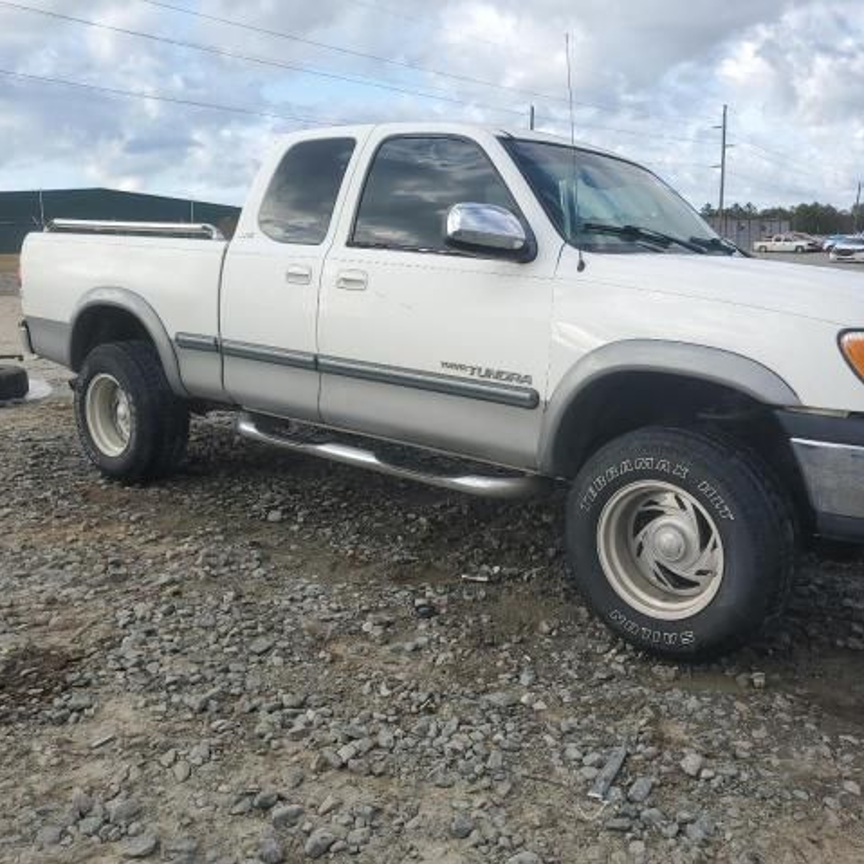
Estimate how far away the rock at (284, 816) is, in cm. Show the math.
Edges: (270, 816), (303, 812)
Actual size ≈ 9.4 cm
Apparent size = √((303 − 270)² + (816 − 812)²) = 33 px
Focal length ≈ 980 px
Distance = focal length × actual size ÷ apparent size = 980 × 9.4 ÷ 33 = 279.2 cm
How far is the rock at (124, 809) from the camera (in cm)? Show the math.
Edges: (107, 809), (141, 809)
Actual size ≈ 9.3 cm
Apparent size = 141 − 107 = 34 px
Distance = focal length × actual size ÷ apparent size = 980 × 9.3 ÷ 34 = 268.1 cm
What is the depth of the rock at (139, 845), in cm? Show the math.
Edges: (120, 853), (158, 842)
Actual size ≈ 10.5 cm
Apparent size = √((158 − 120)² + (853 − 842)²) = 40 px
Distance = focal length × actual size ÷ apparent size = 980 × 10.5 ÷ 40 = 257.2 cm
